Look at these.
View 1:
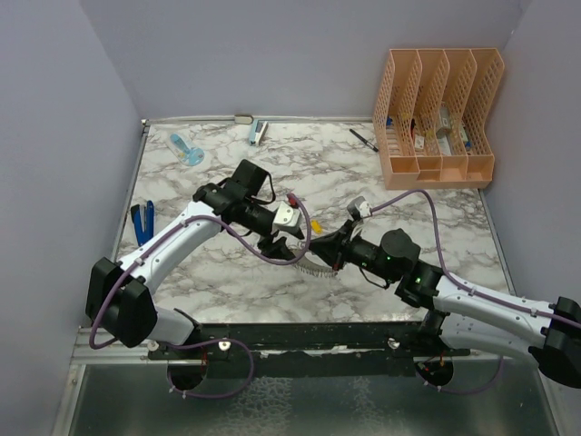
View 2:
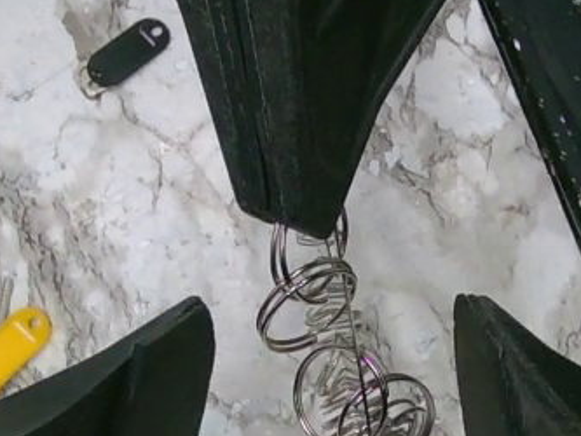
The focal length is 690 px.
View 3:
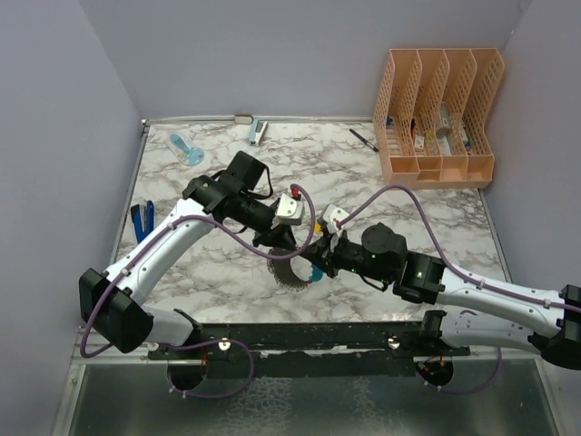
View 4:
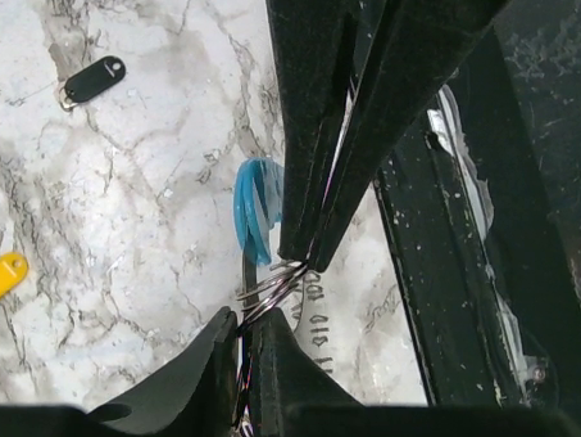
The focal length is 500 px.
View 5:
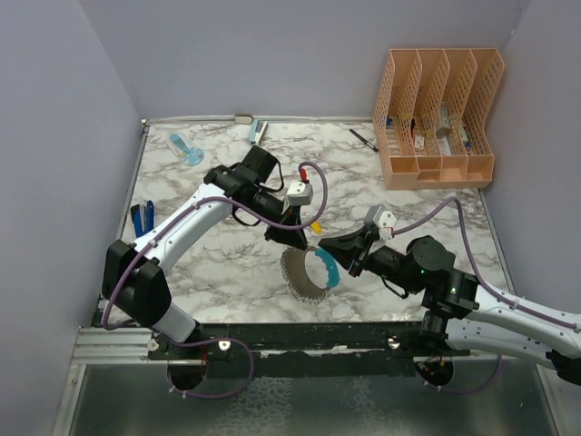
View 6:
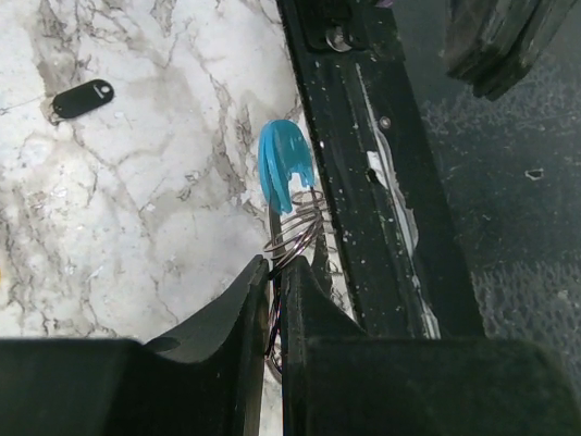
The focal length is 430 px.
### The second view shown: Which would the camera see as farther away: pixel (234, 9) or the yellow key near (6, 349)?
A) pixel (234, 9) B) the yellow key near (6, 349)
B)

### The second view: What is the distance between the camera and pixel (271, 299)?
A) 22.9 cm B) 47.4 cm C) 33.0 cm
C)

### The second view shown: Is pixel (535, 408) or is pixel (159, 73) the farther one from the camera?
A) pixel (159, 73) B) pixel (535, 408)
A)

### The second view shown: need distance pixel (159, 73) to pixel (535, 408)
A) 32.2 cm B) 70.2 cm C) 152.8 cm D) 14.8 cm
A)

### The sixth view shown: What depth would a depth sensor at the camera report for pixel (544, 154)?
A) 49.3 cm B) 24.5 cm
A)

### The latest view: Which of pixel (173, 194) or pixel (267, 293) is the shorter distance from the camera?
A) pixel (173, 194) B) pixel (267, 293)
B)

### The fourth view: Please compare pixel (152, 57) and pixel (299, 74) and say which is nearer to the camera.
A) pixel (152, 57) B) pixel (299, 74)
B)

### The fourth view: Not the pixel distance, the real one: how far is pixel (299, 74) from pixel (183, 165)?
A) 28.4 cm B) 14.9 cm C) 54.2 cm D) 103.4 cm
A)

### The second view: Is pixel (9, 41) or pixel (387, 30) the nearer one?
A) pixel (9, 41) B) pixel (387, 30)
B)

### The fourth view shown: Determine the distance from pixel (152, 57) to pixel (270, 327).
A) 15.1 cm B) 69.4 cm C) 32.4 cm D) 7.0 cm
C)

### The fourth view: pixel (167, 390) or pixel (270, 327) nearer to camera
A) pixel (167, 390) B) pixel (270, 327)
A)

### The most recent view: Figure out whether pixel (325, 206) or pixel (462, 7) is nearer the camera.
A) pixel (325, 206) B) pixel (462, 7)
B)

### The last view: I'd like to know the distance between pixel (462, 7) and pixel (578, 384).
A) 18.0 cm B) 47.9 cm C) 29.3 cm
B)

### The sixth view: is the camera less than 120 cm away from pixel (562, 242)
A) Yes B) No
A)

